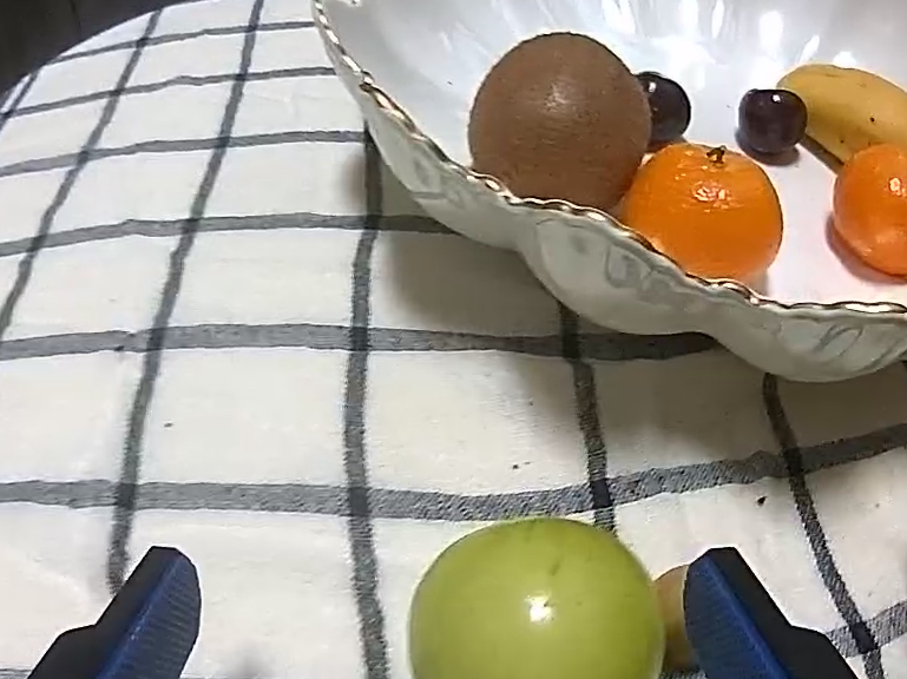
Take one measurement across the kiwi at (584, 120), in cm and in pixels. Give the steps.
Actual span: about 5.3 cm
Edges: (474, 102), (649, 131)
Apparent span = sqrt((649 - 474)^2 + (131 - 102)^2) = 177 px
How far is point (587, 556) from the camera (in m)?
0.123
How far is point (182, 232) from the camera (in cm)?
23.9
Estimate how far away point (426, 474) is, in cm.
18.2
